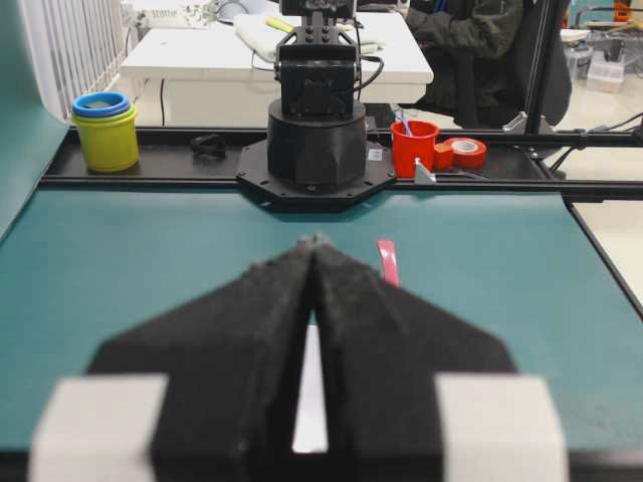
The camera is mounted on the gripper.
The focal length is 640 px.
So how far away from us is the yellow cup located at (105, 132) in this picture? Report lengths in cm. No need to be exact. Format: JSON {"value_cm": 74}
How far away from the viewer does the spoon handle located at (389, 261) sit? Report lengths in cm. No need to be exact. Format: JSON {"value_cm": 56}
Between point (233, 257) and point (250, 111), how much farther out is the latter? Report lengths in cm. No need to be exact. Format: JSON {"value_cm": 74}
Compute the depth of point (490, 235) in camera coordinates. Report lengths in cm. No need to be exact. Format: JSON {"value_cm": 68}
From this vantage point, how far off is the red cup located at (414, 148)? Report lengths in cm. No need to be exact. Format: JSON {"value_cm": 78}
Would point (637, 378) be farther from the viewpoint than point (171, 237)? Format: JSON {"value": false}
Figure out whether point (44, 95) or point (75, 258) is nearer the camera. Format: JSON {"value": "point (75, 258)"}
